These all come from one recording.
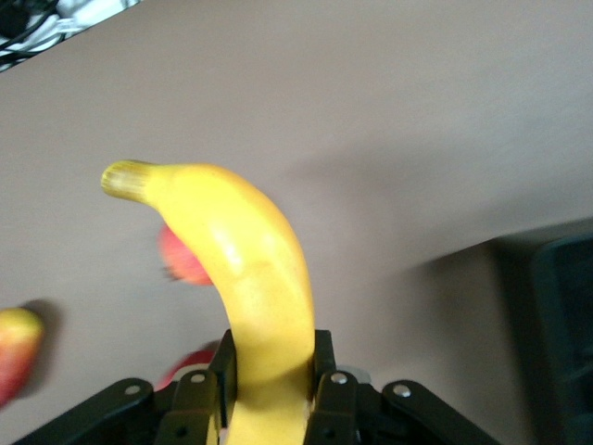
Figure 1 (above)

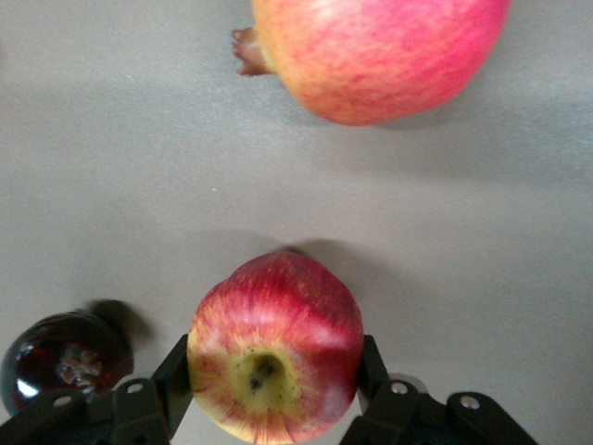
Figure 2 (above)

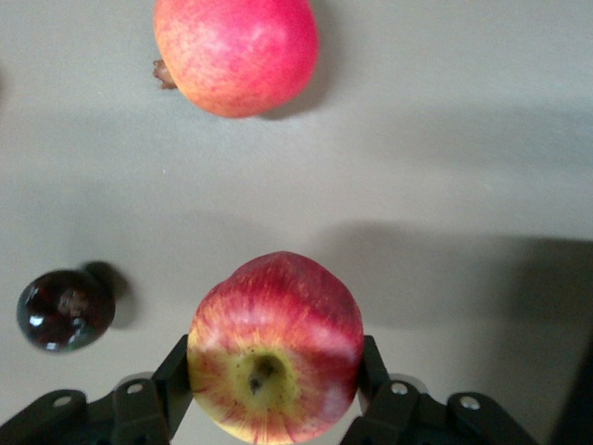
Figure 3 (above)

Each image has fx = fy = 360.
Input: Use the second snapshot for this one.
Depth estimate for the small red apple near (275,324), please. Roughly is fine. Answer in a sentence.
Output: That's 122 mm.
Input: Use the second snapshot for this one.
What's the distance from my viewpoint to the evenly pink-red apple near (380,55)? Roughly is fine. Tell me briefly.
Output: 92 mm or so.
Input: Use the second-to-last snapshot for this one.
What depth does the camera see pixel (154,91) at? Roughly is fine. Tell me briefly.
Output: Maybe 174 mm.
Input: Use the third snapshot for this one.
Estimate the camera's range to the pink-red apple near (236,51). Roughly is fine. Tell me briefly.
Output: 153 mm from the camera.
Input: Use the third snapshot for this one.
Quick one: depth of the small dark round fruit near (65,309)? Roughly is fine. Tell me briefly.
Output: About 243 mm.
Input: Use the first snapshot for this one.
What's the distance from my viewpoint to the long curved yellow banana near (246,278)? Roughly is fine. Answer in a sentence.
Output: I'd estimate 136 mm.
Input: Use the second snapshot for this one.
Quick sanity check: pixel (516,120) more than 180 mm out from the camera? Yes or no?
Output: no
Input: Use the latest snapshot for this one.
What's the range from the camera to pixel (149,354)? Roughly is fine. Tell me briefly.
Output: 301 mm or so.
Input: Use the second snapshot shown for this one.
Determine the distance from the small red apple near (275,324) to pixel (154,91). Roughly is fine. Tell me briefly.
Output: Looks like 128 mm.
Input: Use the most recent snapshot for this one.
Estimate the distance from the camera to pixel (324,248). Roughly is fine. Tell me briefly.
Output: Roughly 241 mm.
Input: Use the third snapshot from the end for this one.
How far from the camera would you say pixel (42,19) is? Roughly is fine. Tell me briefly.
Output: 360 mm.
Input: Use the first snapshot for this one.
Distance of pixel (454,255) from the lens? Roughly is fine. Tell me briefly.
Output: Roughly 317 mm from the viewpoint.
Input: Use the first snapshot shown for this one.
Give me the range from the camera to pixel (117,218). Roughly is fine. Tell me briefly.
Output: Maybe 358 mm.
